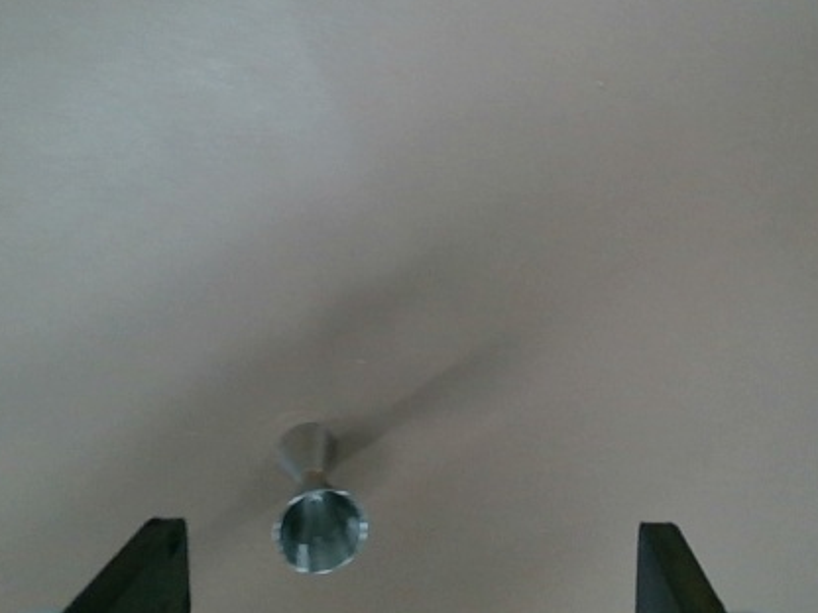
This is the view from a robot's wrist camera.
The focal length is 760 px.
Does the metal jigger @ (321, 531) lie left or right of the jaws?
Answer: left
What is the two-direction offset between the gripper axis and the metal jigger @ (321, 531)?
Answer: left 7.1 centimeters and down 12.3 centimeters
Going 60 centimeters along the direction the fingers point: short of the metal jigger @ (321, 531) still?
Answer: no
